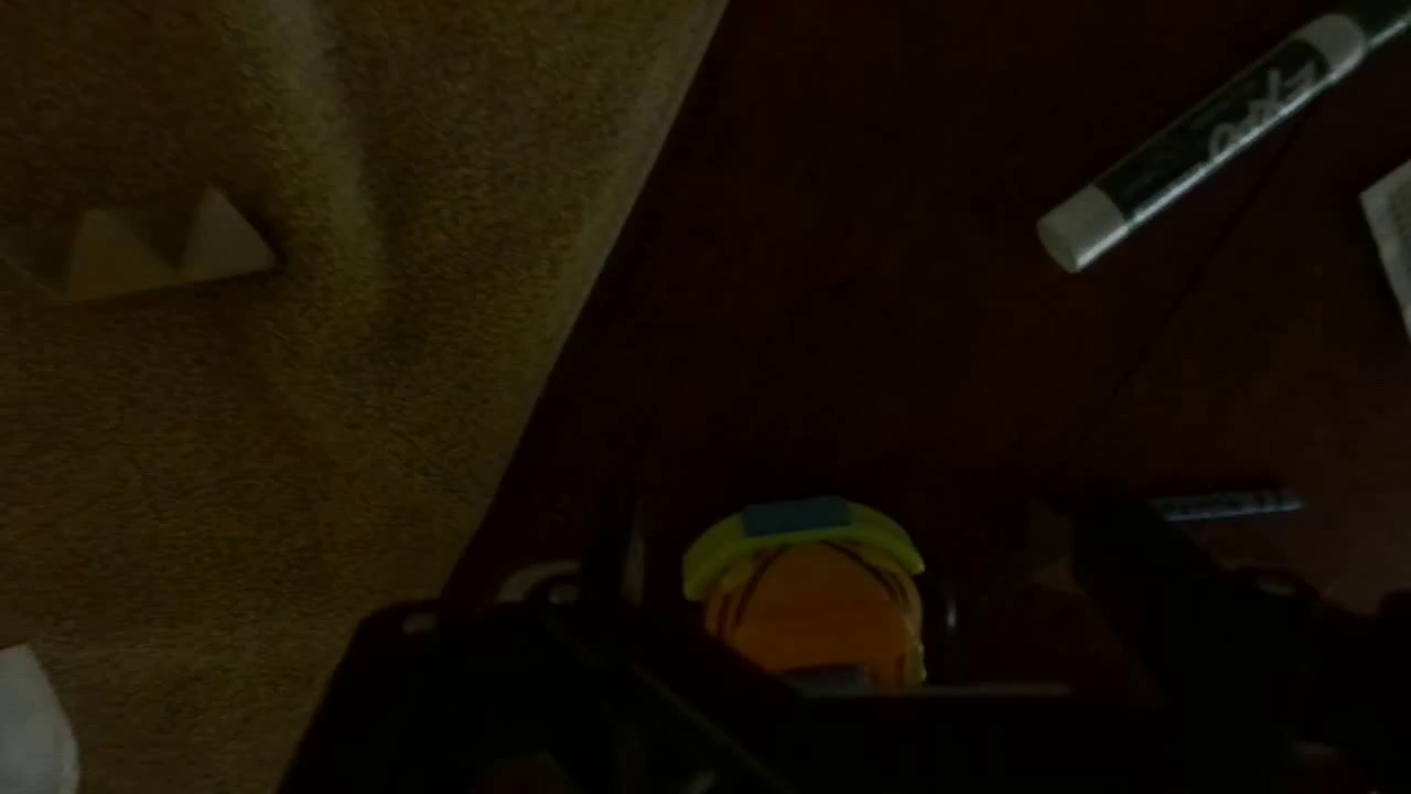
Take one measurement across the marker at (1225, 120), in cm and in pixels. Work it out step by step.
True size ≈ 1.7 cm
Opposite edges: (1209, 98), (1246, 148)
Size in pixels = sqrt((1246 - 1209)^2 + (148 - 98)^2) = 62 px
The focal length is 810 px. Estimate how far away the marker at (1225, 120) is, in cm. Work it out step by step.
Depth = focal length * true size / size in pixels = 810 * 1.7 / 62 = 22.2 cm
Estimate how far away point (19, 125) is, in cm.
21.0
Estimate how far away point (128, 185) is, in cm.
21.4
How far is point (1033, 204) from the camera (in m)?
0.24
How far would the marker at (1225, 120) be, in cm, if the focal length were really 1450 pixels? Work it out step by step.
Depth = focal length * true size / size in pixels = 1450 * 1.7 / 62 = 39.8 cm
